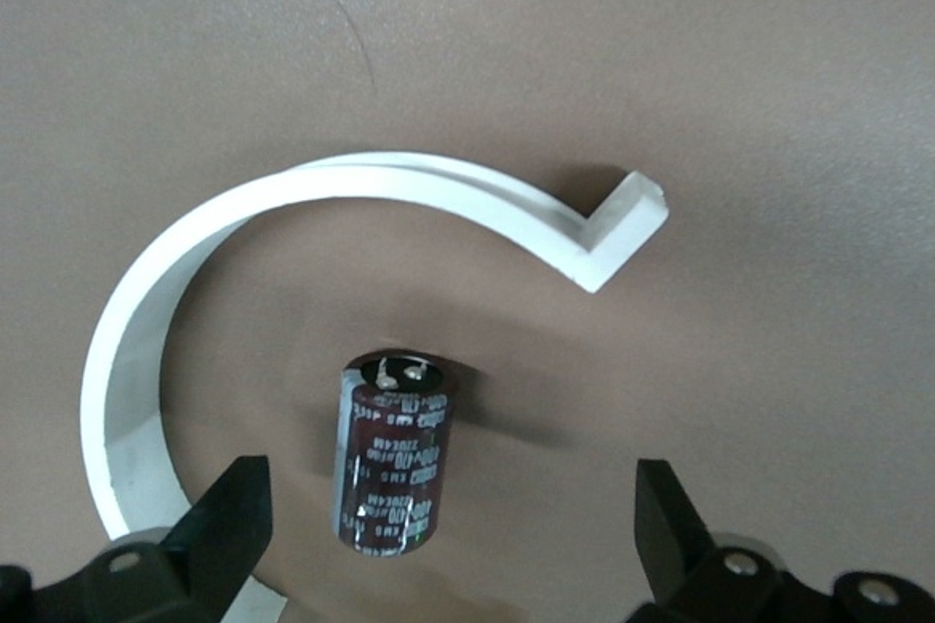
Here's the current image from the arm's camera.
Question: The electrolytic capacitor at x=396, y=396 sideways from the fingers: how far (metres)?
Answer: Left 0.013m.

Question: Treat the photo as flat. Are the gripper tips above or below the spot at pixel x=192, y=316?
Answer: Below.

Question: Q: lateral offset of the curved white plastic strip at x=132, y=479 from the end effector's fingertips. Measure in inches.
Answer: Left 3.6in.

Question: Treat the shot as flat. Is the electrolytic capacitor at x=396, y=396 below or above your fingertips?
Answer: Above.

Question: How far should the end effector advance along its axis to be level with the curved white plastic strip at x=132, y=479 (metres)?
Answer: 0.009m.

